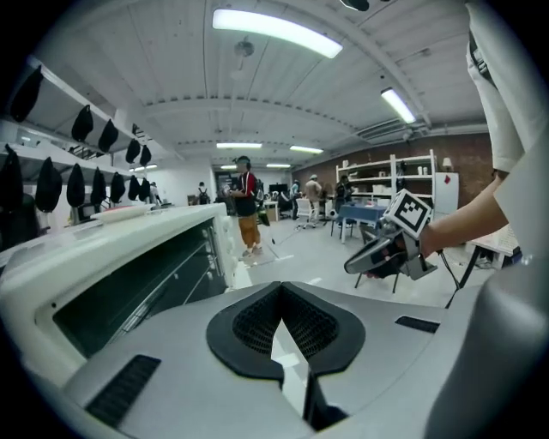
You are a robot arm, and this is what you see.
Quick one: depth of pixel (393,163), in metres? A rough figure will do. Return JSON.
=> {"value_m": 2.54}
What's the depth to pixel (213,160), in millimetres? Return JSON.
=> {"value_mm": 4741}
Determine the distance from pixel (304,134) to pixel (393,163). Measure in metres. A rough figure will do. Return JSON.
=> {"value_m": 2.68}
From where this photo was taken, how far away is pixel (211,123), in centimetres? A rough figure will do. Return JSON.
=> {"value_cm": 255}
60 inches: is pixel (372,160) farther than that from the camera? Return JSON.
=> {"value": true}
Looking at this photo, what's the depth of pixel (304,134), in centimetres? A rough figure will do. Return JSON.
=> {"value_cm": 364}
